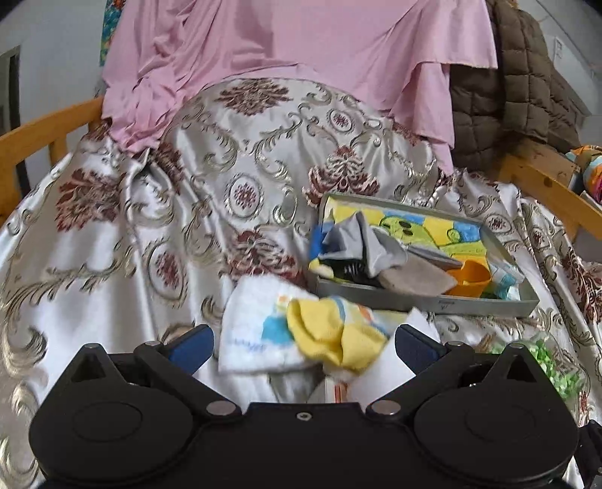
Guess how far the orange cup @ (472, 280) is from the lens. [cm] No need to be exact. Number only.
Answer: 34
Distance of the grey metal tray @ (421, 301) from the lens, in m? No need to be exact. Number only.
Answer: 0.32
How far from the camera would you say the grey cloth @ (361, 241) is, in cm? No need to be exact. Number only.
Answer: 34
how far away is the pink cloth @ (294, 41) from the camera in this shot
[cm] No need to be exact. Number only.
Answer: 69
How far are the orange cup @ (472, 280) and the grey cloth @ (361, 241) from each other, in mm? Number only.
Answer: 174
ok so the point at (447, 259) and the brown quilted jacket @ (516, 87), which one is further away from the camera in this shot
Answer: brown quilted jacket @ (516, 87)
